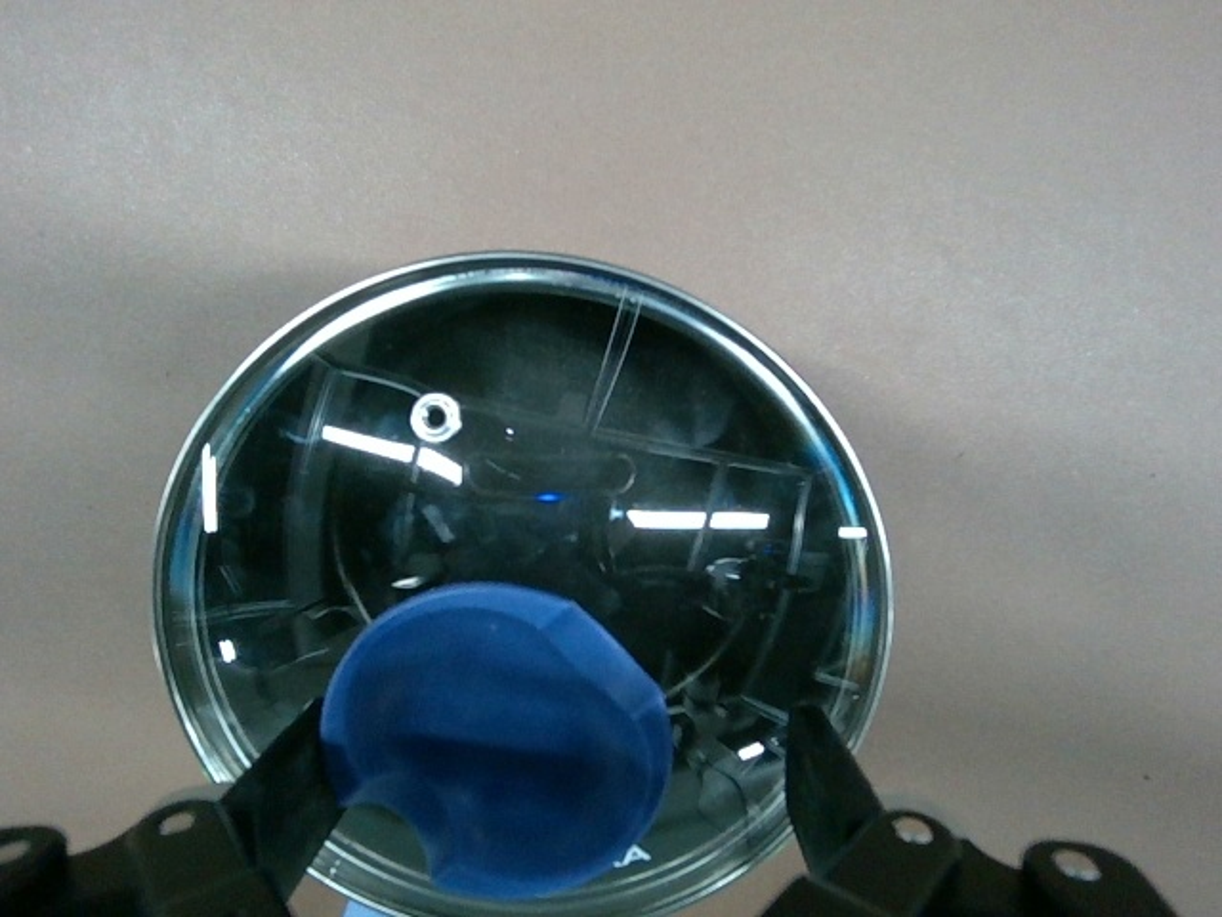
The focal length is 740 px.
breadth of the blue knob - 6.0 cm
